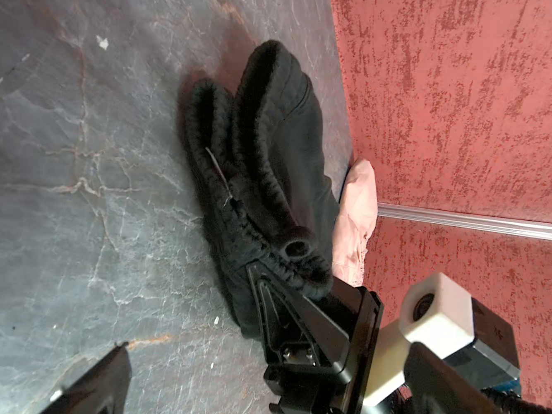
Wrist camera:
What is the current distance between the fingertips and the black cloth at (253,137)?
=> 0.137 metres.
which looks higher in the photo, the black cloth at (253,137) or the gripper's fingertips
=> The black cloth at (253,137).
